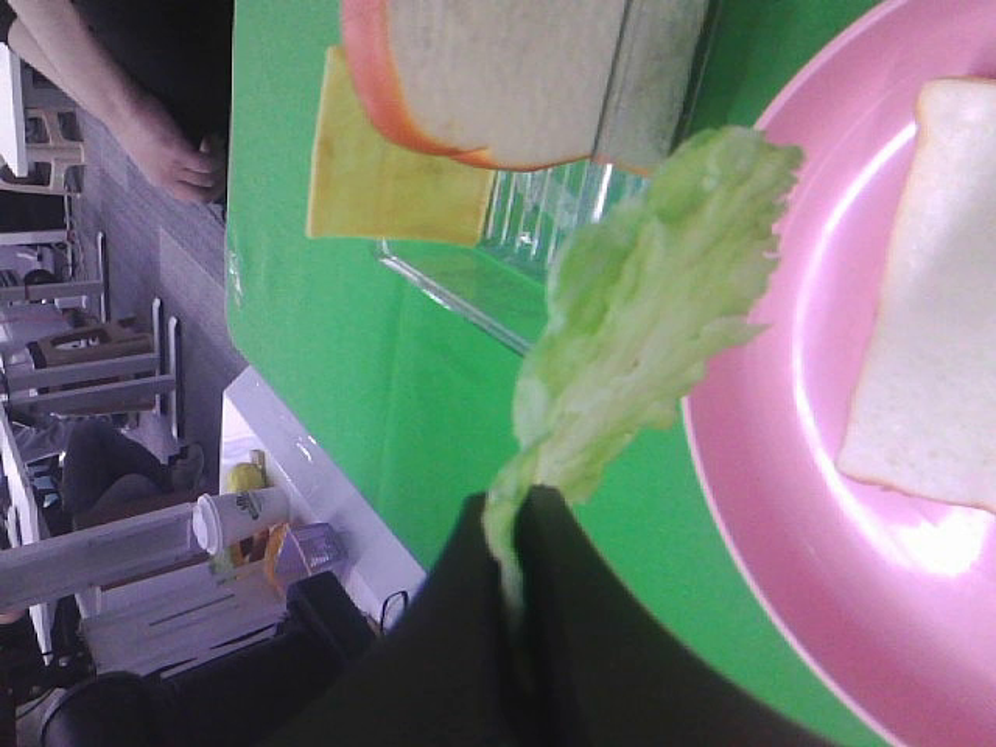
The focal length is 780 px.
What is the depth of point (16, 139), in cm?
223.8
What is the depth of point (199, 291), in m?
2.987
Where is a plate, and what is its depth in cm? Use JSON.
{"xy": [873, 576], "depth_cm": 23.1}
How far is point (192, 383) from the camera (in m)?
3.235
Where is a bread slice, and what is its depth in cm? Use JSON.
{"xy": [922, 427], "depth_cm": 20.0}
